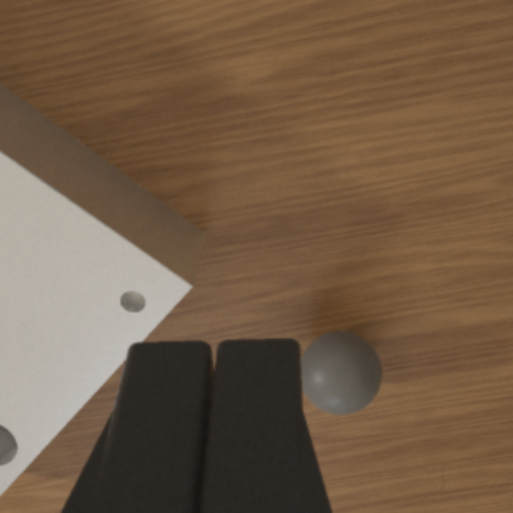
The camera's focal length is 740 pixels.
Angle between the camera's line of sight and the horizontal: 61 degrees
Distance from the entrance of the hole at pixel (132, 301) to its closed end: 0.6 cm
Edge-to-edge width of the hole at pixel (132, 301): 1.1 cm
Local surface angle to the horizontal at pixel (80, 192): 90 degrees
